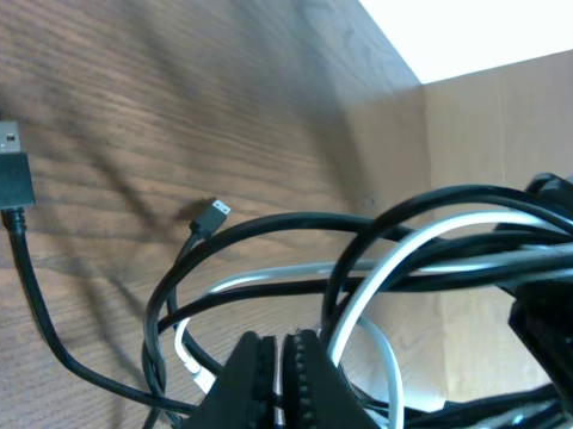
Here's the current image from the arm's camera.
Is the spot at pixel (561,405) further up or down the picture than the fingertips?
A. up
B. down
B. down
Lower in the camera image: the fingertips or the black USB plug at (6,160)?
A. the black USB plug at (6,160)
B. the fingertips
B. the fingertips
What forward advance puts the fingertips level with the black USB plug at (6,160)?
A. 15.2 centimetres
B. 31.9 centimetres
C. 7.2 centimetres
C. 7.2 centimetres
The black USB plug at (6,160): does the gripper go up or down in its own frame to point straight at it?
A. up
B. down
A. up
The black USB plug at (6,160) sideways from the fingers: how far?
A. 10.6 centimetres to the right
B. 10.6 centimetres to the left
B. 10.6 centimetres to the left
